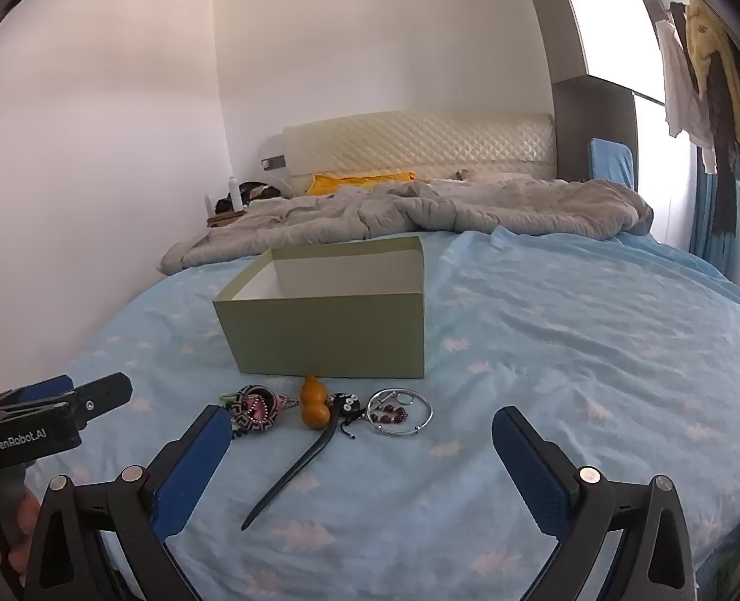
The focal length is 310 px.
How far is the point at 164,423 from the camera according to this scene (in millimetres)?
285

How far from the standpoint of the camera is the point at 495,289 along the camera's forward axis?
49.7 centimetres

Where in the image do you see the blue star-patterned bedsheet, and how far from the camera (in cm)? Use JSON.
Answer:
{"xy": [539, 365], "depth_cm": 32.2}

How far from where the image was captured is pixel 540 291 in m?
0.479

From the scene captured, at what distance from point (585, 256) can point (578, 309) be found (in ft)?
0.931

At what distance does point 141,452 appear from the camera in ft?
0.789

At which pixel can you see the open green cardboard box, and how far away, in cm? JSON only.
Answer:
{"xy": [329, 330], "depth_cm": 31.5}

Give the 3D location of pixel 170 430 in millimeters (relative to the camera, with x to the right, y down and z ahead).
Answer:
(-224, 144, 275)

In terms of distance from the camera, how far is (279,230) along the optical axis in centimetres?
83.8

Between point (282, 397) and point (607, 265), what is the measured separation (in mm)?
701

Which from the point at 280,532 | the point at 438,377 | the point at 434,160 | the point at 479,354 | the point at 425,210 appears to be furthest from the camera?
the point at 434,160

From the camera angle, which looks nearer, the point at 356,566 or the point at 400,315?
the point at 356,566

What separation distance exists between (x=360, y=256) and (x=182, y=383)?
31.1 centimetres

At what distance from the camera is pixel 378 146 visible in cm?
169.1

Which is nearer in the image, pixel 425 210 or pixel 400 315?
pixel 400 315

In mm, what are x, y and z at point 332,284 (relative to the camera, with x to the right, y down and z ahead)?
(-59, -25, 483)

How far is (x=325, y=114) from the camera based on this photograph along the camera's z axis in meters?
1.711

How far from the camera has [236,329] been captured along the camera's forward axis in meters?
0.335

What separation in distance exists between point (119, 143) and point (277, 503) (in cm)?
156.0
